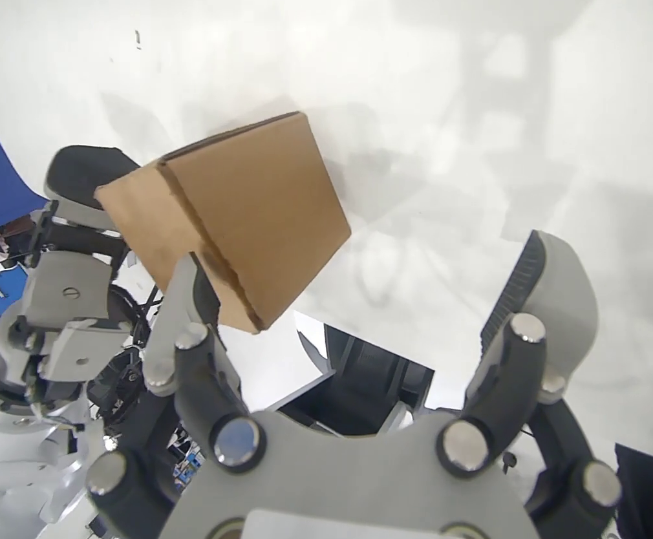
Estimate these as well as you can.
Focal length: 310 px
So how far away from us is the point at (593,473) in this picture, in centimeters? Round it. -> About 6cm
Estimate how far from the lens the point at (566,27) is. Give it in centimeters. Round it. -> About 8cm
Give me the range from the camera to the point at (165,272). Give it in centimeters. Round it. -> About 15cm
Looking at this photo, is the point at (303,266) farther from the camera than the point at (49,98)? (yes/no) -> No
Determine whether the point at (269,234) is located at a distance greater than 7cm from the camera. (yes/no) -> Yes
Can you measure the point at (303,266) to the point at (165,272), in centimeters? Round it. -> About 7cm
